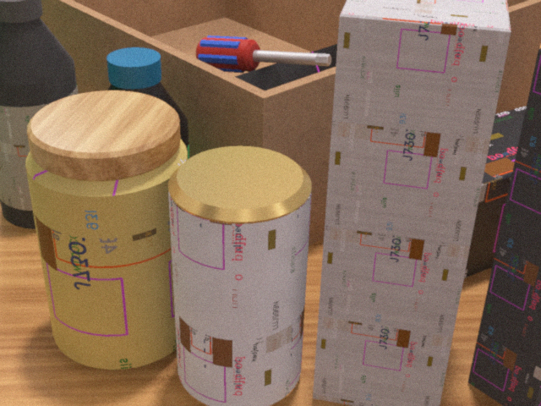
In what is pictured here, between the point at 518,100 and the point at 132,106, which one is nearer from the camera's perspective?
the point at 132,106

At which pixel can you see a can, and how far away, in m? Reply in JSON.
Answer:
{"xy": [239, 274], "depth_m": 0.347}

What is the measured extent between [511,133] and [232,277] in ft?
0.85

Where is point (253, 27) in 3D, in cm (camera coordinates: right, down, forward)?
(-2.0, -19.8, 88.1)

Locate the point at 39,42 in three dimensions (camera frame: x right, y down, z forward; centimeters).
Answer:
(-14.3, -9.9, 48.4)

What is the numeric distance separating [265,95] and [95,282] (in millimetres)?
142

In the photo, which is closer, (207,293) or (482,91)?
(482,91)

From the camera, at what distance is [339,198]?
0.34 meters

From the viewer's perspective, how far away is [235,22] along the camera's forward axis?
35.36 inches

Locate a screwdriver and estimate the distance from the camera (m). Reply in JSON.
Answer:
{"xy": [249, 55], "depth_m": 0.631}

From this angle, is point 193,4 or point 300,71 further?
point 193,4

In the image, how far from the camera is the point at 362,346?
38.1cm

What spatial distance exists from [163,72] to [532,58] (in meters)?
0.31

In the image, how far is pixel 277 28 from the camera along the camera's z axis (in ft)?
2.79

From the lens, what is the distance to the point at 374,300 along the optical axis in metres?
0.36

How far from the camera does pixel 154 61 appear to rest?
436mm

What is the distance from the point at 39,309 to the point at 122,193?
141 mm

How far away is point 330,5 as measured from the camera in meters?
0.78

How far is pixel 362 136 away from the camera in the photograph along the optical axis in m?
0.32
